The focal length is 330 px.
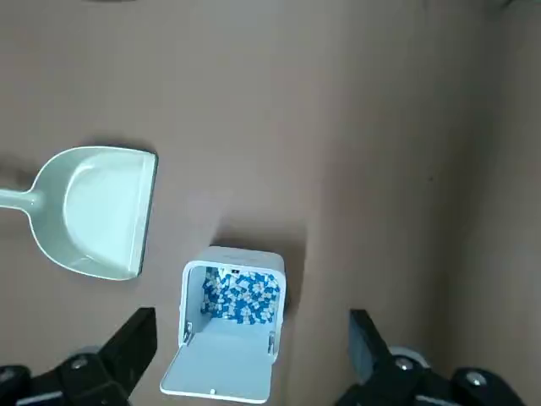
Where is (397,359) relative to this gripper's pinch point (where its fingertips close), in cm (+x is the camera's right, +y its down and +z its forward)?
(4.5, -0.6, -6.0)

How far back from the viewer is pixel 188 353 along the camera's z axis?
459 millimetres

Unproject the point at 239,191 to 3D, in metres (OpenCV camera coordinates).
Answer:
(-0.057, -0.028, 0.575)

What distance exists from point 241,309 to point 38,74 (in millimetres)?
542

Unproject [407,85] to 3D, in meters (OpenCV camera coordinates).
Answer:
(0.226, -0.205, 0.545)

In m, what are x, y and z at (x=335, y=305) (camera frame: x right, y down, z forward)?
(0.114, 0.178, 0.594)

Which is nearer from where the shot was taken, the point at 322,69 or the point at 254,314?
the point at 322,69

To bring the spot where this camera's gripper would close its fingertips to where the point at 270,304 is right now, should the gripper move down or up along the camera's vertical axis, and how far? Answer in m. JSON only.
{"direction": "down", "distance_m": 0.121}

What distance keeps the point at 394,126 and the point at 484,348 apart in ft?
1.425

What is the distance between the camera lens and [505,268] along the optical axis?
57.2cm

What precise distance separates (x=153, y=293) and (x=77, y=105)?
359mm

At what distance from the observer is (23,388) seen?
0.092 m

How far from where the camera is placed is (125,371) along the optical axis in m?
0.112

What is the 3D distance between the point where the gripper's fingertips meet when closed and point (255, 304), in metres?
0.448

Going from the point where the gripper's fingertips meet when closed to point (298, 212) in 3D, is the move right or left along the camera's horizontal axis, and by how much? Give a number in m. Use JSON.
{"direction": "right", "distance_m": 0.055}

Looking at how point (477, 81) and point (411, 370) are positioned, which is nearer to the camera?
point (411, 370)

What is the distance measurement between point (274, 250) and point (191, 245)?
0.489 ft

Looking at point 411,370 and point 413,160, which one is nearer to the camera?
point 411,370

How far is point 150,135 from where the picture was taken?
57.0 centimetres

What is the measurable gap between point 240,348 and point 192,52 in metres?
0.482

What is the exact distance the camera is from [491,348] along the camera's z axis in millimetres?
589

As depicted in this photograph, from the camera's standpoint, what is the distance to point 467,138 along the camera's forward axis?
21.68 inches

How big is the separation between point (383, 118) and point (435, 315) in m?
0.362

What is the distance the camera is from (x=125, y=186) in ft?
1.907

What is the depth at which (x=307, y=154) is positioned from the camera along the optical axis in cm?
56.4
